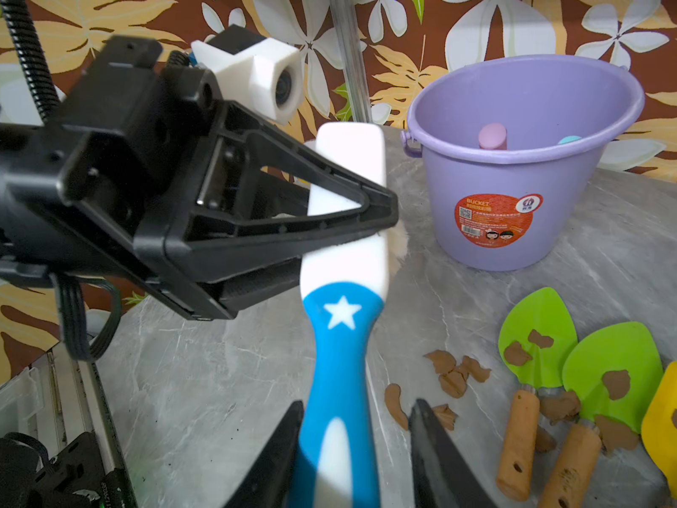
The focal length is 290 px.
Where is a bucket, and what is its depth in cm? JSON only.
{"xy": [521, 175], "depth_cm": 25.1}
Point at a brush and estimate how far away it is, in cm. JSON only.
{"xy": [342, 307], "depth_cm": 10.3}
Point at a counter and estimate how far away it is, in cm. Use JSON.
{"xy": [214, 374], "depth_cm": 37.0}
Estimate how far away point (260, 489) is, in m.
0.06
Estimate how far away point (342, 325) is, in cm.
9.8
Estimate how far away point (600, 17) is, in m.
0.38
